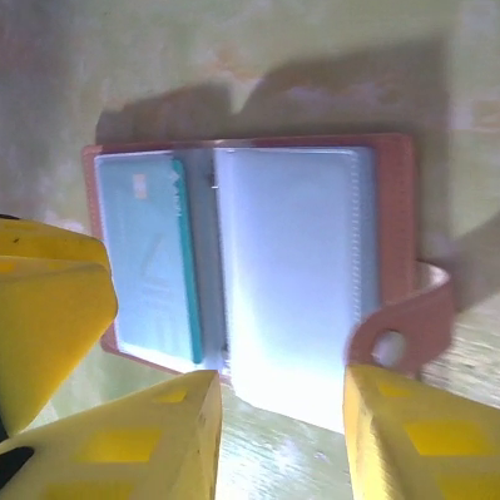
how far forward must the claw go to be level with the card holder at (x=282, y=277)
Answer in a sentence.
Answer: Along the tool axis, the card holder at (x=282, y=277) sits beyond the tool tip by 77 millimetres.
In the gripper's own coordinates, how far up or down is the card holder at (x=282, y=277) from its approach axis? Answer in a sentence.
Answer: The up/down move of the end effector in its own frame that lines it up with the card holder at (x=282, y=277) is 26 millimetres down.
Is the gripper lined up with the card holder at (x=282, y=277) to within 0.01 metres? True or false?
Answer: False.
